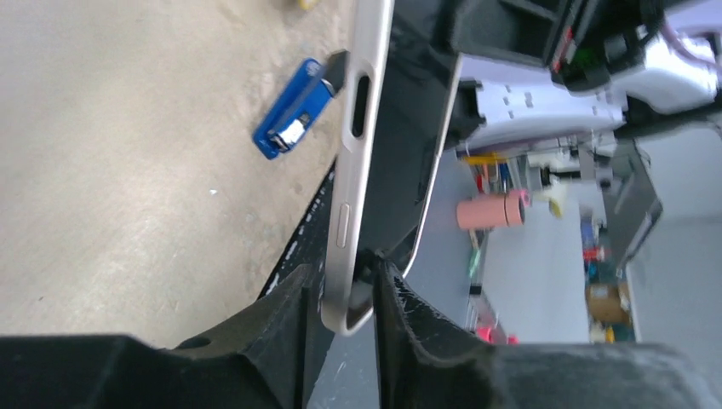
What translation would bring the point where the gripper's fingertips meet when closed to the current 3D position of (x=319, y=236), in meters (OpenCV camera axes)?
(-0.046, 0.008, 0.277)

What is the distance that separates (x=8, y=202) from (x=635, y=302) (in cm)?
332.8

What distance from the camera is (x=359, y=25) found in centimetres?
10.4

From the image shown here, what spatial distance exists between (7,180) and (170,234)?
98mm

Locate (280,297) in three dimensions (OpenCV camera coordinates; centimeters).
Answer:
(-2.4, 2.5, 10.2)

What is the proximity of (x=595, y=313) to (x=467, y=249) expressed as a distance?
7.688ft

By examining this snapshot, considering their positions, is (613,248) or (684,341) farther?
(684,341)

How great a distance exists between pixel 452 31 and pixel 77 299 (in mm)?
260

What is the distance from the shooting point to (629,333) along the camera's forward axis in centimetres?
247.1

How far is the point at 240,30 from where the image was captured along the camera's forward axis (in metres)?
0.356

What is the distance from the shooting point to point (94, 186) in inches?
9.37

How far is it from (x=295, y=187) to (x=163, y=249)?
0.160 meters

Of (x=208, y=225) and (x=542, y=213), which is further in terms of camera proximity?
(x=542, y=213)

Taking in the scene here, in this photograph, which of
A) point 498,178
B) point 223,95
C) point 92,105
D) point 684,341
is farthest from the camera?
point 684,341

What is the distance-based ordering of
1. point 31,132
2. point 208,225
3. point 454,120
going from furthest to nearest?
point 454,120 → point 208,225 → point 31,132

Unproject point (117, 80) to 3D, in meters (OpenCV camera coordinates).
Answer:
(-0.176, -0.090, 0.255)

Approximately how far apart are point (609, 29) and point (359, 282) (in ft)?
0.906

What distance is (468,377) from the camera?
0.034 m

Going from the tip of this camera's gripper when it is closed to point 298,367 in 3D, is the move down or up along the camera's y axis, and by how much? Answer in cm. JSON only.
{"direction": "down", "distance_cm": 1.7}

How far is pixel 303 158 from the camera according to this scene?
1.375 ft

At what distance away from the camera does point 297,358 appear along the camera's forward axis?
0.094 meters

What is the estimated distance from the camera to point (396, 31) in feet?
0.390

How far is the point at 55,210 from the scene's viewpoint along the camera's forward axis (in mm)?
219

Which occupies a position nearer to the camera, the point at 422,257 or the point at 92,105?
the point at 92,105

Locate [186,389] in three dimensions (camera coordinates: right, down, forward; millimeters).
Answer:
(-21, 21, 43)

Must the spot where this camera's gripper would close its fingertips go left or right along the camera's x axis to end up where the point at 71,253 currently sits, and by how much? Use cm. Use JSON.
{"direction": "left", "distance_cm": 17.5}

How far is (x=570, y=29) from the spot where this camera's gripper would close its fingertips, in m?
0.161
